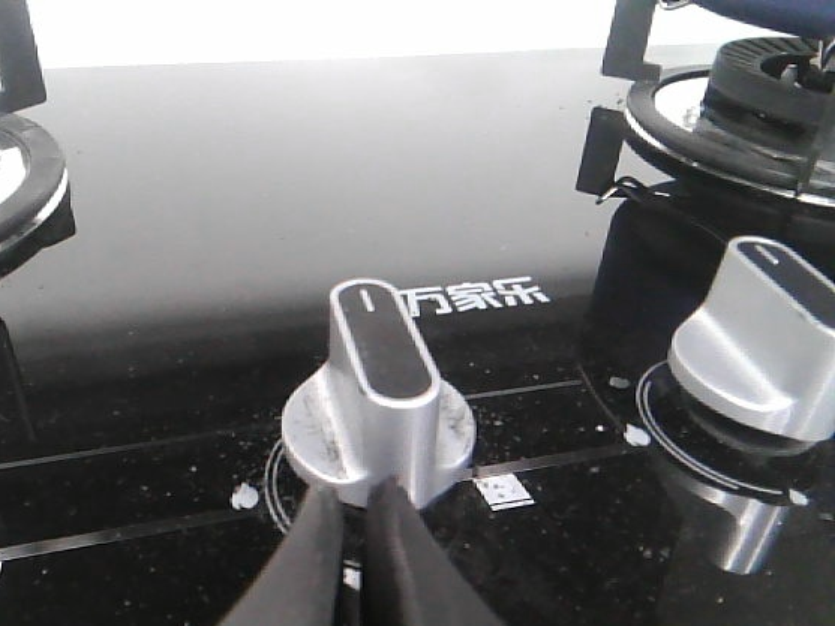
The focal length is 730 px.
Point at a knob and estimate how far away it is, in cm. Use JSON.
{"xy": [377, 415], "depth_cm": 13.2}
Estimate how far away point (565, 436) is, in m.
0.186
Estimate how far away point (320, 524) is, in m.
0.090
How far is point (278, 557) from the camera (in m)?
0.084
